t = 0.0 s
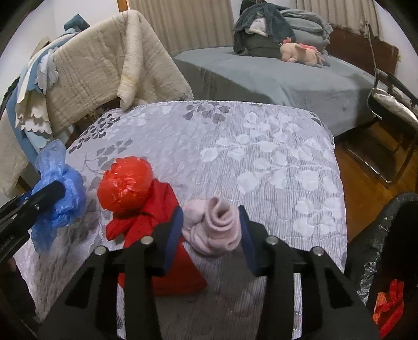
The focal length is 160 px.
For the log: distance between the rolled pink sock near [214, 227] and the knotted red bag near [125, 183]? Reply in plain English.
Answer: Going straight from the rolled pink sock near [214, 227] to the knotted red bag near [125, 183] covers 77 mm.
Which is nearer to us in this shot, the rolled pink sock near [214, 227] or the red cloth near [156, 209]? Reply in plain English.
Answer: Of the rolled pink sock near [214, 227] and the red cloth near [156, 209], the lower depth value goes to the rolled pink sock.
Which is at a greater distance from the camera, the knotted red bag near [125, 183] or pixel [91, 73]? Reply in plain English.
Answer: Seen from the camera, of the knotted red bag near [125, 183] and pixel [91, 73] the further one is pixel [91, 73].
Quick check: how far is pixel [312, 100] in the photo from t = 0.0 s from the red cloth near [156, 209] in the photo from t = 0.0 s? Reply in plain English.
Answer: From pixel [312, 100] in the photo from t = 0.0 s to the red cloth near [156, 209] in the photo from t = 0.0 s it is 655 mm.
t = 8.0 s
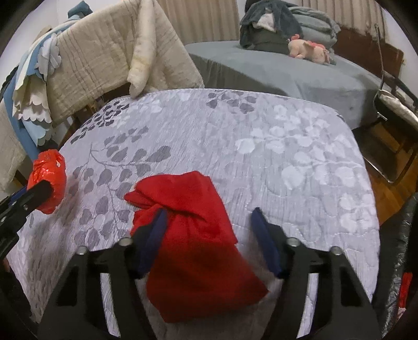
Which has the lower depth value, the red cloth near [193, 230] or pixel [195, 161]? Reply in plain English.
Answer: Checking the red cloth near [193, 230] against pixel [195, 161], the one with less depth is the red cloth near [193, 230].
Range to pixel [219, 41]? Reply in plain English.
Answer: Looking through the camera, pixel [219, 41] is about 1374 mm away.
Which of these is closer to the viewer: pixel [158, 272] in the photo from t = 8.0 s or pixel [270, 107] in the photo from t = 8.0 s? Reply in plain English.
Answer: Between pixel [158, 272] in the photo from t = 8.0 s and pixel [270, 107] in the photo from t = 8.0 s, the lens is nearest to pixel [158, 272] in the photo from t = 8.0 s.
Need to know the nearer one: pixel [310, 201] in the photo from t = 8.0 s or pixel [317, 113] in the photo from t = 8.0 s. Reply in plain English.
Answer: Looking at pixel [310, 201] in the photo from t = 8.0 s and pixel [317, 113] in the photo from t = 8.0 s, what sits nearer the lens is pixel [310, 201] in the photo from t = 8.0 s.
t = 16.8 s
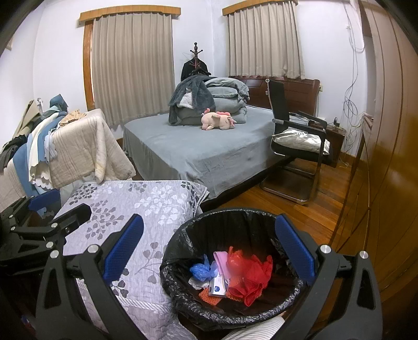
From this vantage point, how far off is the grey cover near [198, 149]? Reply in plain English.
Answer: The grey cover near [198, 149] sits 983 mm from the camera.
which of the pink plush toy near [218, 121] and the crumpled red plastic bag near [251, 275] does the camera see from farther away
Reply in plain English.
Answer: Of the pink plush toy near [218, 121] and the crumpled red plastic bag near [251, 275], the one sitting further away is the pink plush toy.
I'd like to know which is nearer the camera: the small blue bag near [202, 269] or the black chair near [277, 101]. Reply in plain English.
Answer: In the comparison between the small blue bag near [202, 269] and the black chair near [277, 101], the closer to the camera is the small blue bag.
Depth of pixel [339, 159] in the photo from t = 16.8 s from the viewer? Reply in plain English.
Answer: Pixel [339, 159] in the photo from t = 16.8 s is at a depth of 1684 mm.
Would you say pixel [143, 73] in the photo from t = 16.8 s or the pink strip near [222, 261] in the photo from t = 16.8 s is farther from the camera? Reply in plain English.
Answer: Of pixel [143, 73] in the photo from t = 16.8 s and the pink strip near [222, 261] in the photo from t = 16.8 s, the one farther from the camera is pixel [143, 73] in the photo from t = 16.8 s.
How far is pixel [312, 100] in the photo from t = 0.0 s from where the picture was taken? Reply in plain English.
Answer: As far as I can tell, pixel [312, 100] in the photo from t = 0.0 s is 490 mm from the camera.
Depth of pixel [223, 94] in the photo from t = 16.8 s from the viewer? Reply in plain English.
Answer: In camera coordinates, pixel [223, 94] in the photo from t = 16.8 s has a depth of 1438 mm.
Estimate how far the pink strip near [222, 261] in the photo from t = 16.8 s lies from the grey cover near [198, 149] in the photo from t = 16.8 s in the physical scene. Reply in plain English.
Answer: distance from the grey cover near [198, 149] in the photo from t = 16.8 s to the pink strip near [222, 261] in the photo from t = 16.8 s is roughly 708 mm
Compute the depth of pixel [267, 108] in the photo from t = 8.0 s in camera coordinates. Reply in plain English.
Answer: In camera coordinates, pixel [267, 108] in the photo from t = 8.0 s has a depth of 220 mm.
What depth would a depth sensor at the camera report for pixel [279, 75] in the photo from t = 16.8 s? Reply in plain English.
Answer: The z-distance from the camera to pixel [279, 75] in the photo from t = 16.8 s is 1956 mm.
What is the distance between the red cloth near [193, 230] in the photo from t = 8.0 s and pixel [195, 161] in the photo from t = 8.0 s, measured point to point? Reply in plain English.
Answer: The distance separating the red cloth near [193, 230] in the photo from t = 8.0 s and pixel [195, 161] in the photo from t = 8.0 s is roughly 87 mm.
